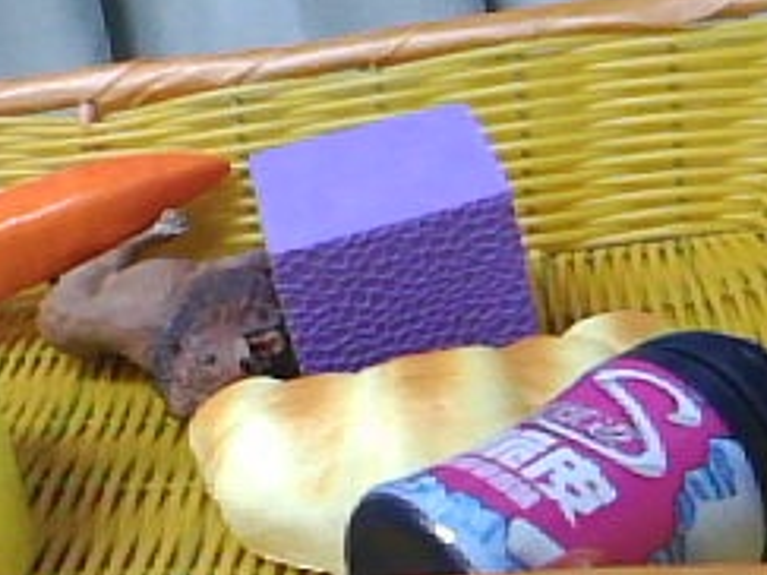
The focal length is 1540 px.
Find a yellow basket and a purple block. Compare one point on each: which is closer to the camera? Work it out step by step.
Yellow basket: pixel (765, 159), depth: about 44.1 cm
Purple block: pixel (392, 238), depth: about 35.7 cm
Compare the depths: 35.7 < 44.1
Closer to the camera: purple block
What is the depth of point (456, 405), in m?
0.312
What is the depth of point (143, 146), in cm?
48.1
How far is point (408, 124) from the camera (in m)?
0.403
